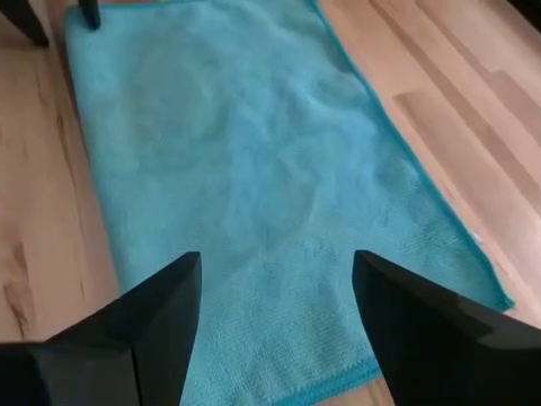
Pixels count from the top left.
For this image, determine the depth of the surface at column 105, row 175. Give it in mm. Roughly 219 mm.
Okay, the surface at column 9, row 108 versus the surface at column 539, row 44: which one's closer to the camera? The surface at column 9, row 108, by the look of it.
Tell me: the surface at column 79, row 273 or the surface at column 41, row 58, which is nearer the camera? It looks like the surface at column 79, row 273 is nearer.
Can you tell how far the surface at column 420, row 374 is from the camera, in mm? 74 mm or so.
Is the surface at column 168, row 226 less than 91 mm away from where the picture was taken? Reply YES or NO. NO
